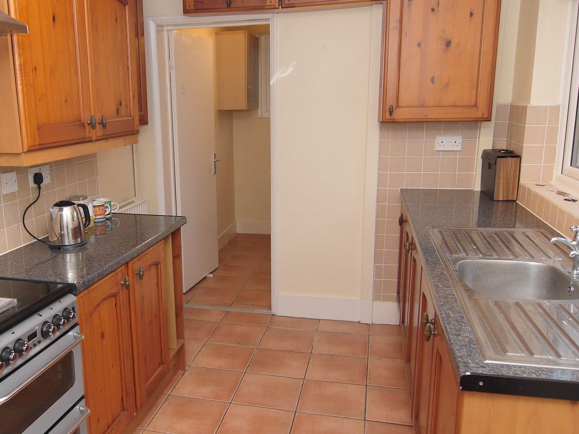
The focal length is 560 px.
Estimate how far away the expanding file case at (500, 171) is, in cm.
317.1
